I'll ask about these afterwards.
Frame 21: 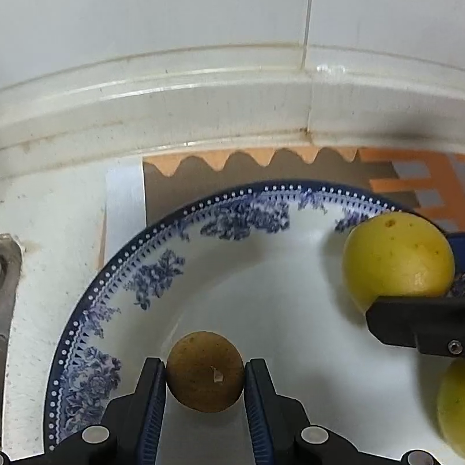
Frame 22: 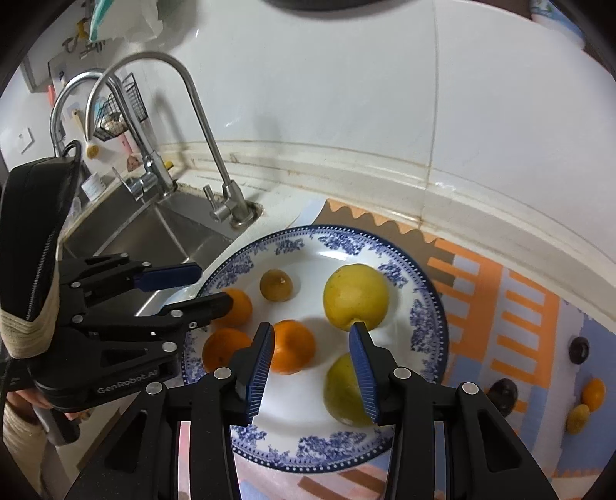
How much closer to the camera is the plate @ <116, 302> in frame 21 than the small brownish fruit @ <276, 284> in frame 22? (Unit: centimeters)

4.8

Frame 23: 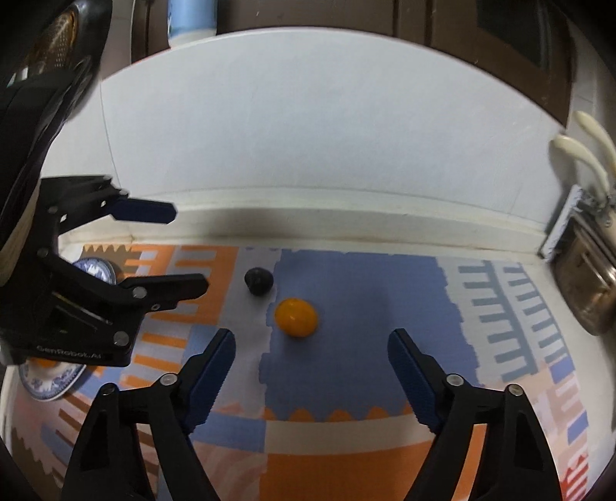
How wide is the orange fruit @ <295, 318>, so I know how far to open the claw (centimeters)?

3.6

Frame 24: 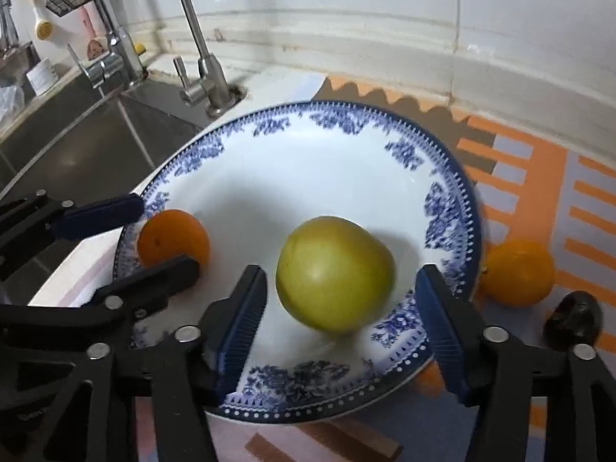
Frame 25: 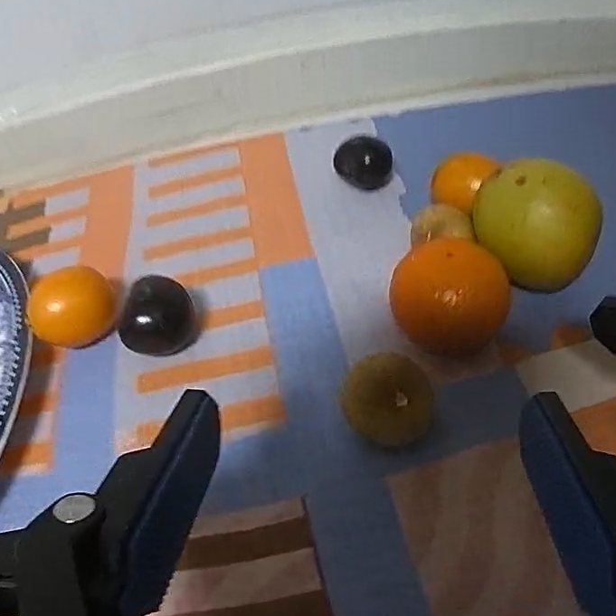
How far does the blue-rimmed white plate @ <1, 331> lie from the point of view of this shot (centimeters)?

19.4

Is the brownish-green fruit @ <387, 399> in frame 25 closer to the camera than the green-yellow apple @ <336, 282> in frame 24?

No.

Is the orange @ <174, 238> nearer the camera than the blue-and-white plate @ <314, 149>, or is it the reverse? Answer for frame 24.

orange

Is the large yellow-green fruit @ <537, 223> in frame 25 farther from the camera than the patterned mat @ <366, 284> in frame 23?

No.

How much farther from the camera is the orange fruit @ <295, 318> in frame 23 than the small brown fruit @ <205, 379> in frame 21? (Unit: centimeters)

7.3

